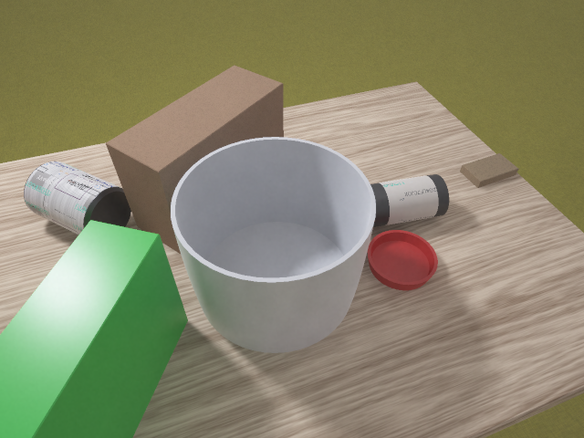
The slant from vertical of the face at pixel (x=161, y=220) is 0 degrees.
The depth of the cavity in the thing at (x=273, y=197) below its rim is 129 millimeters.
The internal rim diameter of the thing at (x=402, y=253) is 75 millimeters.
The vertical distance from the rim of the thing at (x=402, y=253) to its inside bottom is 13 millimeters.
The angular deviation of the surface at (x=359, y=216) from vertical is 1 degree.
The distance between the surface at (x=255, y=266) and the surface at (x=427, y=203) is 230 millimeters.
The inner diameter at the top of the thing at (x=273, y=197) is 185 millimeters.
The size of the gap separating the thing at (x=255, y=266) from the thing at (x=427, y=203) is 18 millimeters.
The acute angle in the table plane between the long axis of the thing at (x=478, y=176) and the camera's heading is 66 degrees.
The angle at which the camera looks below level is 47 degrees.
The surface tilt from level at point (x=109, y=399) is 90 degrees.
